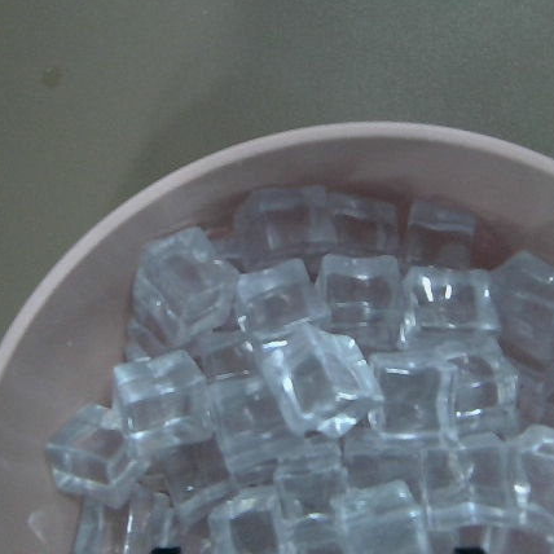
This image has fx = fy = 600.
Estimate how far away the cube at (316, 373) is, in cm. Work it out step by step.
Physical size ≈ 3.2 cm
Edges: (295, 330), (346, 432)
Size in the image = √((346 − 295)² + (432 − 330)²) = 114 px
Depth = focal length × physical size / size in the image = 600 × 3.2 / 114 = 16.8 cm
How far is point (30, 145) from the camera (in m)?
0.239
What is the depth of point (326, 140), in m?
0.141
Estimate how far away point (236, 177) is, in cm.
15.7
